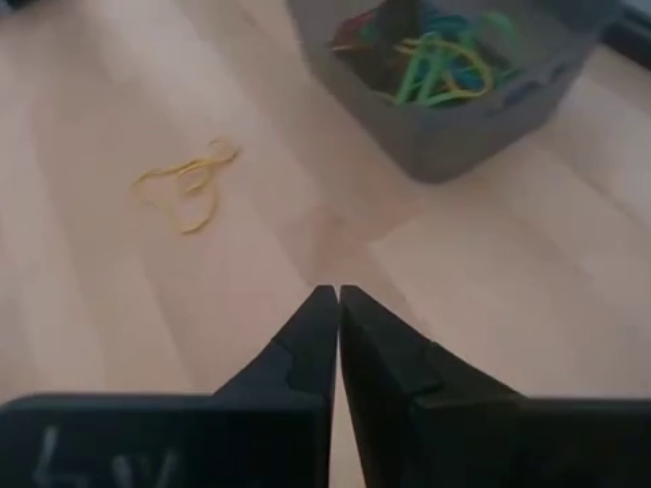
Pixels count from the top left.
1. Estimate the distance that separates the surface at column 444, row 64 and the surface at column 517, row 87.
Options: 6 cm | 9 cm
9 cm
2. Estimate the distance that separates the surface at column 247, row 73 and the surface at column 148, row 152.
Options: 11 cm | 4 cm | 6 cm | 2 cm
11 cm
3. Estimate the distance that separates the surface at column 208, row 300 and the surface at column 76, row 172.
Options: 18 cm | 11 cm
18 cm
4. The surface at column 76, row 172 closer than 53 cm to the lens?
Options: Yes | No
Yes
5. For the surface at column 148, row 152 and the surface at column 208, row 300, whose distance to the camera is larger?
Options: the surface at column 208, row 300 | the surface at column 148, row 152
the surface at column 148, row 152
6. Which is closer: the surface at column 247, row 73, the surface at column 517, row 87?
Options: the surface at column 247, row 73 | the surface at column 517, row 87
the surface at column 517, row 87
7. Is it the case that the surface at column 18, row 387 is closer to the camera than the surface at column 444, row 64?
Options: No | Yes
Yes
